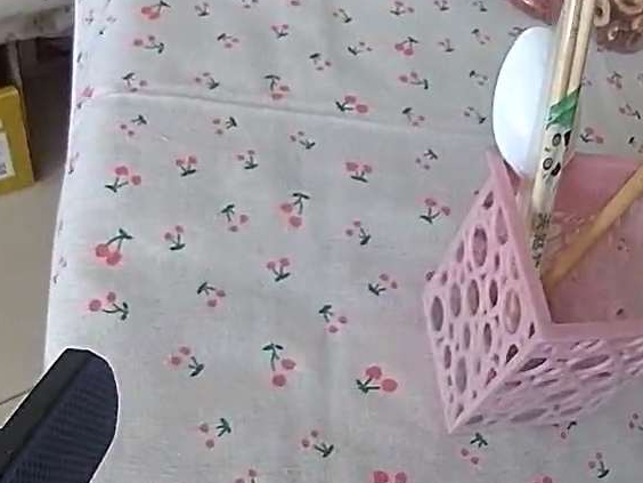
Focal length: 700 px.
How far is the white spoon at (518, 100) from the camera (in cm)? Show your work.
Real size ≈ 4.9 cm
Edge pixels: (509, 166), (529, 27)
Apparent size = √((529 − 509)² + (166 − 27)²) = 140 px
Depth = focal length × real size / apparent size = 700 × 4.9 / 140 = 24.5 cm
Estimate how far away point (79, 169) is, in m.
0.304
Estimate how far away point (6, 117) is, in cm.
53.0
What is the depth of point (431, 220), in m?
0.342
